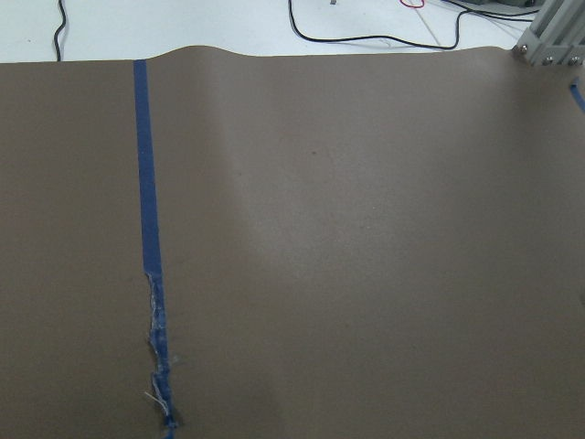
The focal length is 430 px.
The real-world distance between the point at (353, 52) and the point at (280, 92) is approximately 277 mm.
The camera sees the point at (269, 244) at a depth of 270 mm.
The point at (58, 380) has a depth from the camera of 210 mm.
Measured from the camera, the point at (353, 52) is 580 mm away.
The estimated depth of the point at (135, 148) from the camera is 297 mm.
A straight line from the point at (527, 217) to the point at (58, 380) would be 318 mm long.
